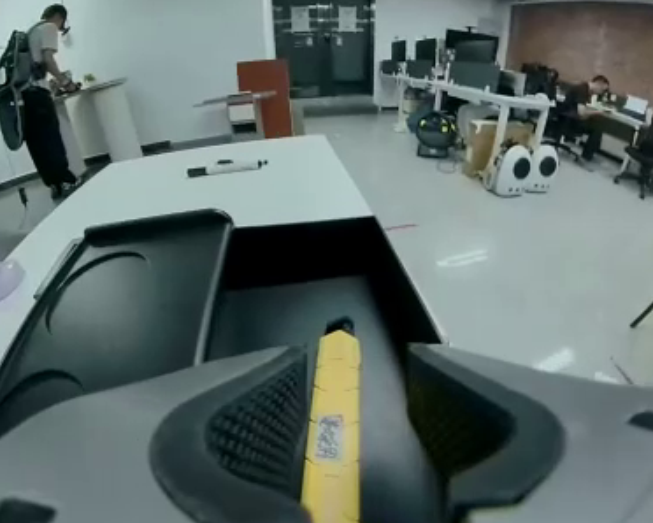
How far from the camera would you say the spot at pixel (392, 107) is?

~15 feet.

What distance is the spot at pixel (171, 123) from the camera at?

~7 feet.

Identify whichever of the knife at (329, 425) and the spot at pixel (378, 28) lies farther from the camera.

The spot at pixel (378, 28).

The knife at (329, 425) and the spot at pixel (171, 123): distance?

~10 feet.

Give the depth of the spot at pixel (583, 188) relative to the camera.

~6 feet.

